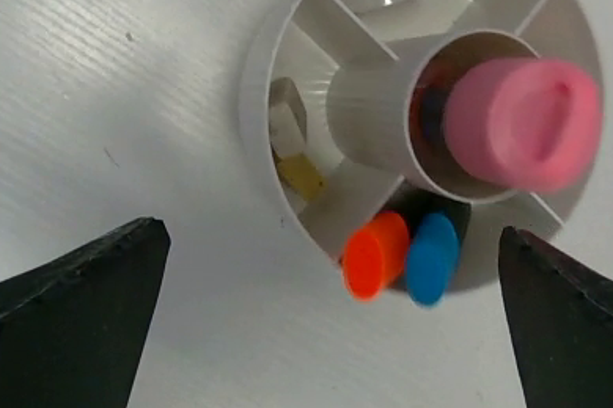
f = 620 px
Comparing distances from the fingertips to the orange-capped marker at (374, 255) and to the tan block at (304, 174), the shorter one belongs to the orange-capped marker.
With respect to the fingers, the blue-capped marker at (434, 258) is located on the right.
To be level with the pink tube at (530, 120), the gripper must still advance 4.5 centimeters.
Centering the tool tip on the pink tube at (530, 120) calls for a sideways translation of 5.8 centimeters to the right.
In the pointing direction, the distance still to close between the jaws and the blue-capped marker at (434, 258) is 3.7 centimeters.
